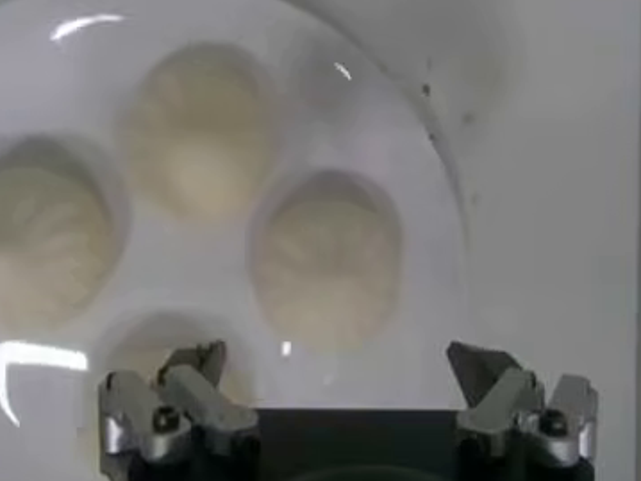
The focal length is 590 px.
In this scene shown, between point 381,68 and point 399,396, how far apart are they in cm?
18.6

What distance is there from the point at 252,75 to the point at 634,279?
27.0 cm

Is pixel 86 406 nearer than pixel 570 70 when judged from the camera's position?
Yes

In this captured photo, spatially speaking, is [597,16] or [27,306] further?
[597,16]

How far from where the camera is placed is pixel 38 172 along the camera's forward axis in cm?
27.6

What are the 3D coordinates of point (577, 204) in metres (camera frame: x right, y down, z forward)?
(0.159, -0.023, 0.364)

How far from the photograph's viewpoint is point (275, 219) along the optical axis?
31.6 cm

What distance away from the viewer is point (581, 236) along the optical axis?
1.199ft

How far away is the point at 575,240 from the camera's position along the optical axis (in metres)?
0.365

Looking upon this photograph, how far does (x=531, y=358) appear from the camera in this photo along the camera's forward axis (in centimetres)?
36.1

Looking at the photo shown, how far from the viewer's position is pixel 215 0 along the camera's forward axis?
289 millimetres

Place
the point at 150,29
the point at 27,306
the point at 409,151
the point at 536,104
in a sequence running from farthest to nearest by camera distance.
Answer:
the point at 536,104
the point at 409,151
the point at 150,29
the point at 27,306

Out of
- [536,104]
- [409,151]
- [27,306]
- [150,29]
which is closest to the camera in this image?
[27,306]

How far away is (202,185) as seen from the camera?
0.306m

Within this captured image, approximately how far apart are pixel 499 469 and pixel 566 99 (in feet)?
0.911

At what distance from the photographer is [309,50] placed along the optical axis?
0.305 metres

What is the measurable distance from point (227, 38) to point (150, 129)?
6.1 centimetres

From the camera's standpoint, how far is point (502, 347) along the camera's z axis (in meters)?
0.357

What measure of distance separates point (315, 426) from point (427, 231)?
7.29 inches

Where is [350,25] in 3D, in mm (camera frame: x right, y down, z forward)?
(17, -121, 326)

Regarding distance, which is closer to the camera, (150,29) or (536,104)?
(150,29)

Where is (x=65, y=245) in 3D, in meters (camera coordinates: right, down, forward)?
(-0.114, 0.002, 0.258)

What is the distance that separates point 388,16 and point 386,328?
6.97 inches
